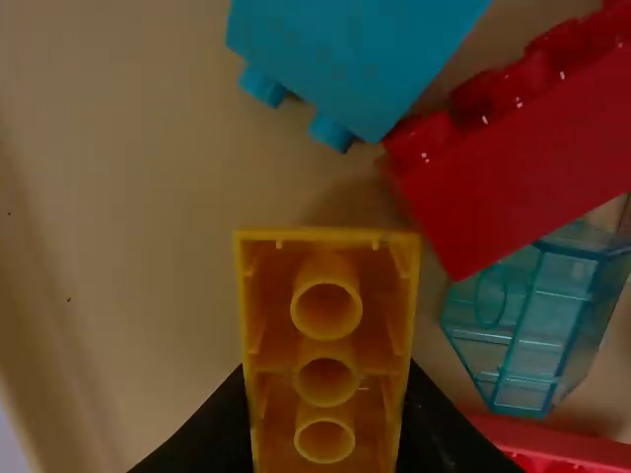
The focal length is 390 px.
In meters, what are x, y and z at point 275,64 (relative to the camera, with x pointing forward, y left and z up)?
(0.066, 0.008, 0.030)

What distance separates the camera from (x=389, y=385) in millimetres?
76

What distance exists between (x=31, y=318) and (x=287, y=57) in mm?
95

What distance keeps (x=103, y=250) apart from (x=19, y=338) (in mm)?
35

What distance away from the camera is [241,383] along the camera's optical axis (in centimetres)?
7.7

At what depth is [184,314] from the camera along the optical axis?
0.330 ft

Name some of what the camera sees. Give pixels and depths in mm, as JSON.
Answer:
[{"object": "red brick", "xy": [523, 148], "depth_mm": 60}, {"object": "yellow brick", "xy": [325, 345], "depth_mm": 73}, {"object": "blue block", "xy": [345, 48], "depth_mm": 62}]

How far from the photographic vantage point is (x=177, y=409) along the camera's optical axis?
0.359 ft

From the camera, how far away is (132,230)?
94 mm

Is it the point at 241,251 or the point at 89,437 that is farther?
the point at 89,437

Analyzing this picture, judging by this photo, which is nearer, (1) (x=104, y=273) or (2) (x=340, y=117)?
(2) (x=340, y=117)

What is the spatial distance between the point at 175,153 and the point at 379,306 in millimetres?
58

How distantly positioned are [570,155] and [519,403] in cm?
4.9

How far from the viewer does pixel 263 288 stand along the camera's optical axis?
78mm

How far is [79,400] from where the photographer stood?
0.108 meters

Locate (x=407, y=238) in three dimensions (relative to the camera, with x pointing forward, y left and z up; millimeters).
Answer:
(66, -14, 0)

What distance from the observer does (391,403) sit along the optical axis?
0.076 meters

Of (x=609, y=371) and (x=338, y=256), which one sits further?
(x=609, y=371)
